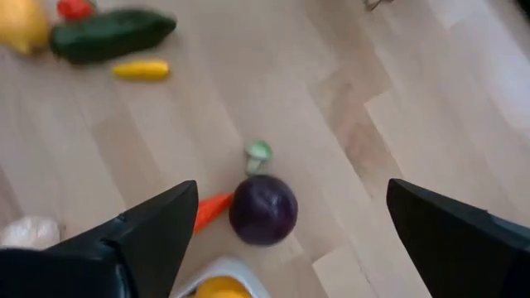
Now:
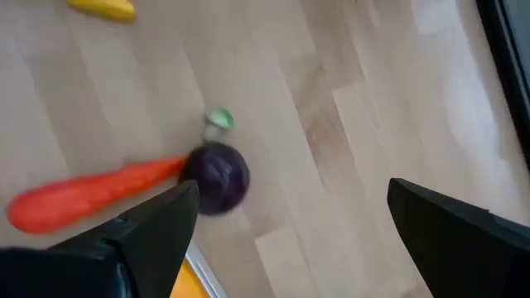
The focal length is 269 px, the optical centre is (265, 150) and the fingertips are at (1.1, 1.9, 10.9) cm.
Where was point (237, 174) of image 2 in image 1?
[284, 202]
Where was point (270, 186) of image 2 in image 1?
[318, 208]
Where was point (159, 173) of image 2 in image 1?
[211, 212]
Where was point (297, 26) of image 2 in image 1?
[317, 49]
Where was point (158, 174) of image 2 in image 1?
[210, 213]
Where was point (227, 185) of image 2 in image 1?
[276, 213]
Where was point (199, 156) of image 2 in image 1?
[245, 190]
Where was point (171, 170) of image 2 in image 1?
[221, 208]
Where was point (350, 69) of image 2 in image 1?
[379, 79]
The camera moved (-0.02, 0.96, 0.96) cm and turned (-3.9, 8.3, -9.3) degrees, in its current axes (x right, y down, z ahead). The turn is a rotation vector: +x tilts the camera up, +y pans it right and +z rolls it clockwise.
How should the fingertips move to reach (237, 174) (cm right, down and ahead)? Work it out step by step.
In image 1: (284, 202)
Lens distortion: small
Corrected for the turn = (284, 202) rotated by (3.9, -8.3, 9.3) degrees = (238, 183)
Parallax in y = 183 - 174 = 9 px, too small to triangulate
Depth by eye: about 23.6 cm
Right of the camera = (x - centre x) * depth / focal length = (237 - 265) * 23.6 / 269 = -2.5 cm
Down from the camera = (y - centre y) * depth / focal length = (174 - 150) * 23.6 / 269 = 2.1 cm
From the fingertips = (right, down, depth) - fingertips = (-2.5, 2.1, 23.6) - (1.1, 1.9, 10.9) = (-3.6, 0.2, 12.7) cm
Between the fingers? no
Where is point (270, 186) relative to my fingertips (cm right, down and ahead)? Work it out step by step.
In image 1: (318, 208)
Lens distortion: small
Corrected for the turn = (318, 208) rotated by (3.9, -8.3, 9.3) degrees = (270, 193)
Parallax in y = 193 - 186 = 7 px, too small to triangulate
Depth by eye: about 29.4 cm
Right of the camera = (x - centre x) * depth / focal length = (270 - 265) * 29.4 / 269 = 0.5 cm
Down from the camera = (y - centre y) * depth / focal length = (186 - 150) * 29.4 / 269 = 3.9 cm
From the fingertips = (right, down, depth) - fingertips = (0.5, 3.9, 29.4) - (1.1, 1.9, 10.9) = (-0.6, 2.0, 18.5) cm
Between the fingers? no
